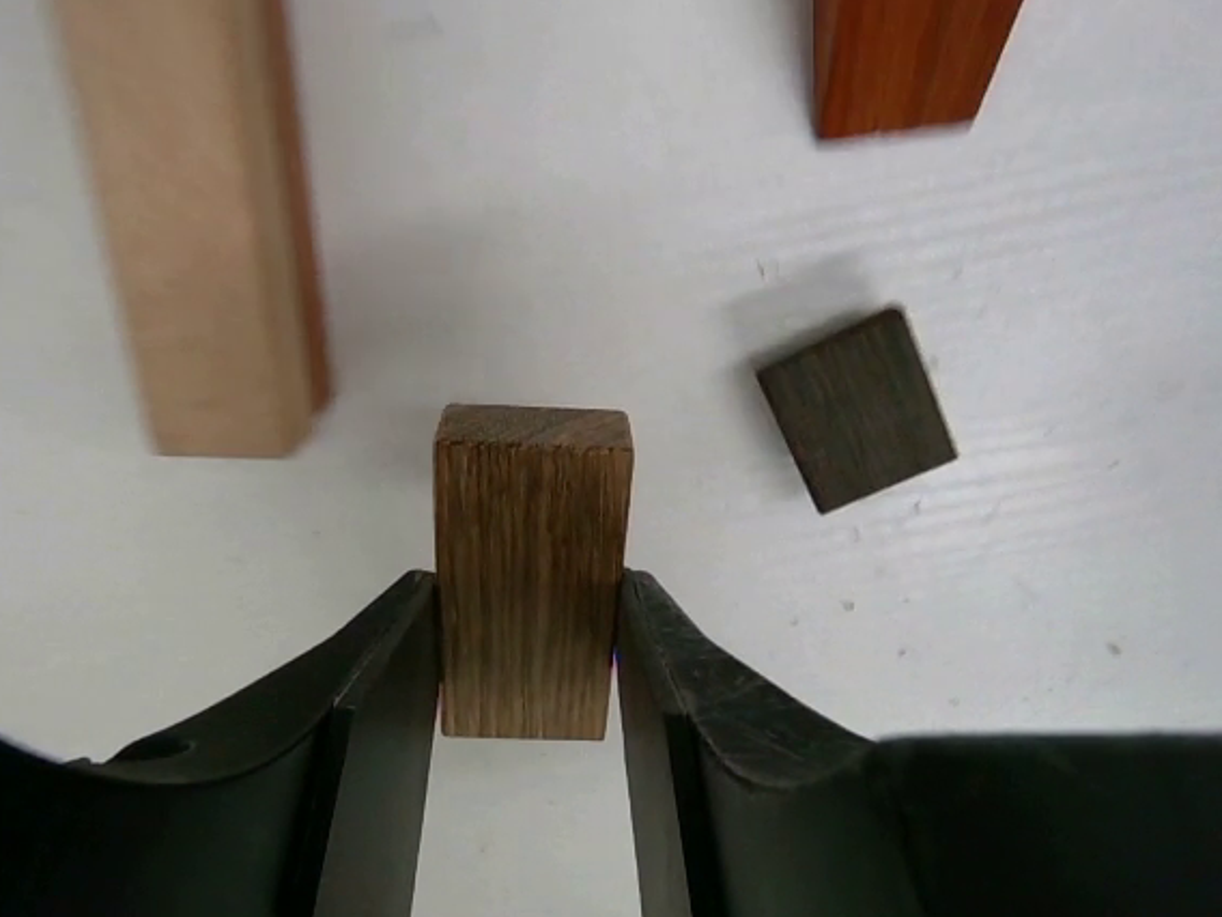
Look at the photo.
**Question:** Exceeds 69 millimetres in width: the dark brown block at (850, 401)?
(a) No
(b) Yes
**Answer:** (a) No

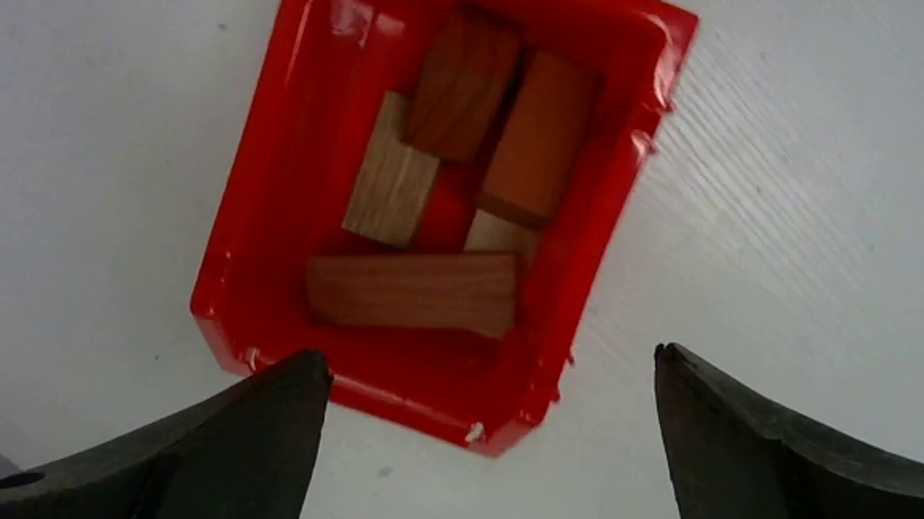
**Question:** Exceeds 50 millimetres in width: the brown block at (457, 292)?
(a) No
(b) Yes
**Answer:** (a) No

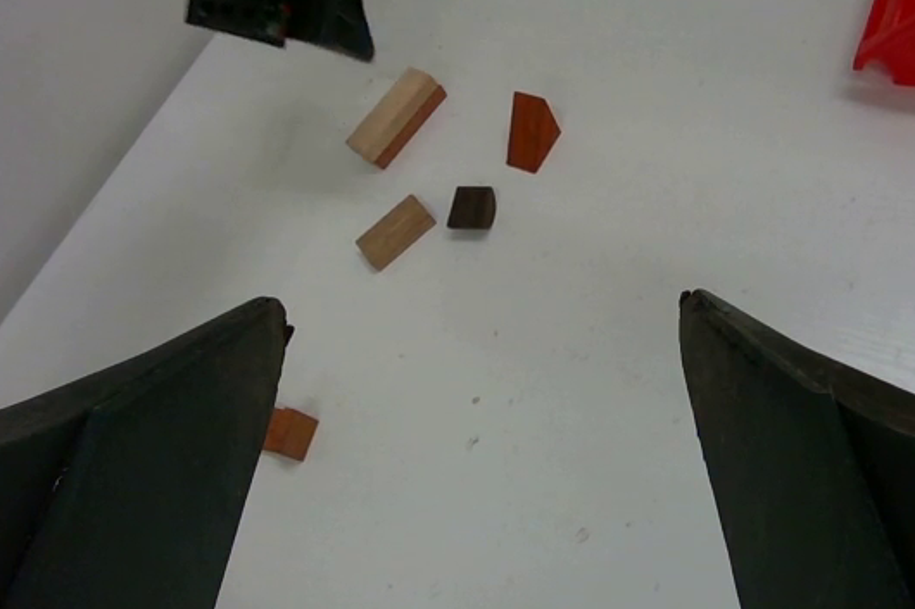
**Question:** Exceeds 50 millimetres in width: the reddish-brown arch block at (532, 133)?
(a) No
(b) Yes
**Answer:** (a) No

